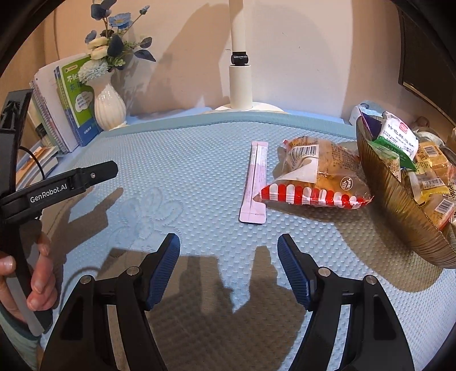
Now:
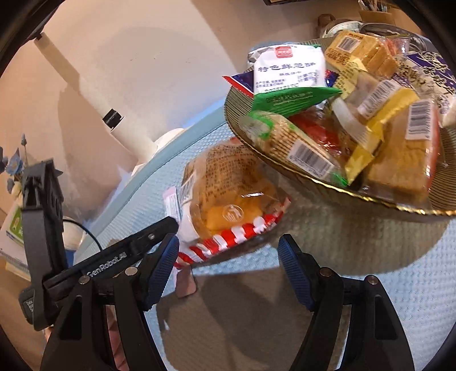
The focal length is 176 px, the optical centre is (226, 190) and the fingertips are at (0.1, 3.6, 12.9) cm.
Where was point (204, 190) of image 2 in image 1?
[332, 159]
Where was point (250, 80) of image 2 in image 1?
[373, 124]
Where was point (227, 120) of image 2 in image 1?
[356, 134]
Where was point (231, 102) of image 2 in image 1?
[360, 126]
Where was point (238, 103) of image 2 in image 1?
[364, 130]
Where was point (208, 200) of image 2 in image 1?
[335, 166]
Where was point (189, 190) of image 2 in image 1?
[313, 152]
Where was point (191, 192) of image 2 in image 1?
[316, 154]
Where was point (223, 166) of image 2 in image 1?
[345, 156]
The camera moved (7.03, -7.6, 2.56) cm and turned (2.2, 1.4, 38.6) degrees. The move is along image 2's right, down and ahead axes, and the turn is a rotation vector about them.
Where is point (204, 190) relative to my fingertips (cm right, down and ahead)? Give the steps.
In image 1: (332, 159)
Lens distortion: too large to triangulate
Estimated depth ≈ 11.9 cm
Right of the camera = (x − centre x) × depth / focal length = (204 − 226) × 11.9 / 176 = -1.5 cm
Down from the camera = (y − centre y) × depth / focal length = (190 − 190) × 11.9 / 176 = 0.0 cm
From the fingertips = (right, down, depth) − fingertips = (-1.5, 0.0, 11.9) − (0.1, 3.6, 12.9) = (-1.6, -3.6, -1.0) cm
Between the fingers? no
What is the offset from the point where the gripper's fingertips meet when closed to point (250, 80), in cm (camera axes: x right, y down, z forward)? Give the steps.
In image 1: (373, 124)
Lens distortion: too large to triangulate
Estimated depth ≈ 13.4 cm
Right of the camera ≈ 2.2 cm
Down from the camera ≈ -9.9 cm
From the fingertips = (right, down, depth) − fingertips = (2.2, -9.9, 13.4) − (0.1, 3.6, 12.9) = (2.1, -13.5, 0.5) cm
Between the fingers? no
